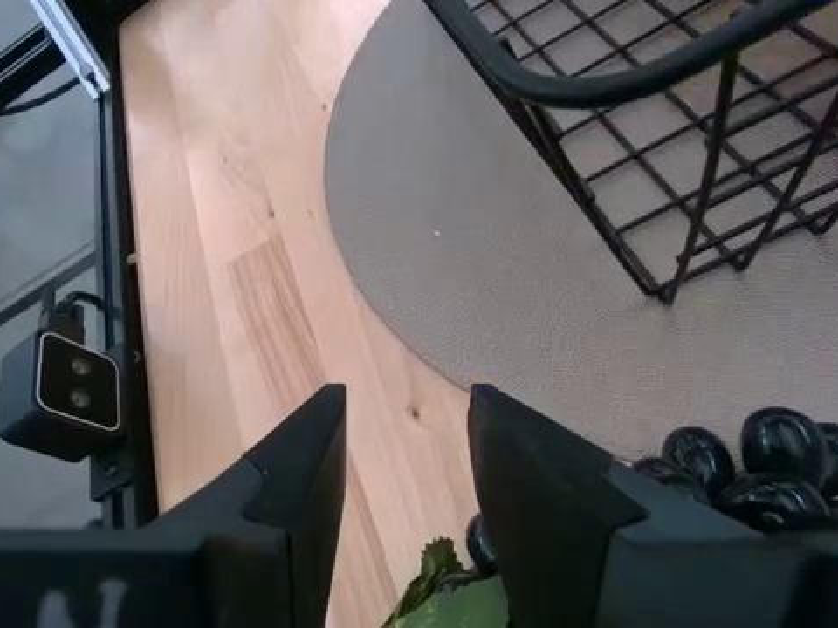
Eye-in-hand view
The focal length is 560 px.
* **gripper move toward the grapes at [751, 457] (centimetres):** 8 right, then 2 down, then 2 forward
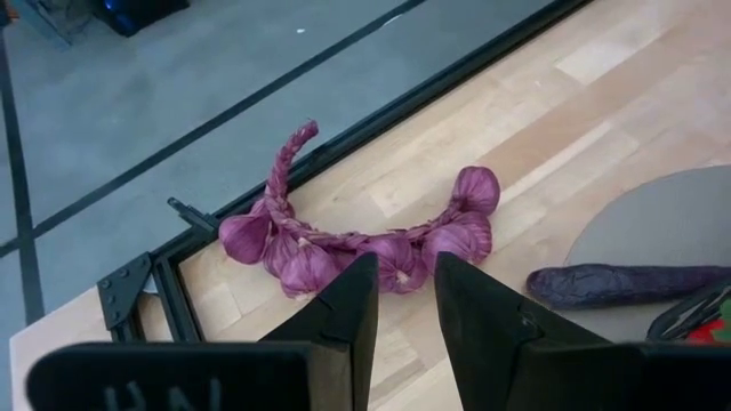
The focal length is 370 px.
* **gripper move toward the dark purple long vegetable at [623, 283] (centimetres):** 20 right, then 10 down, then 16 forward
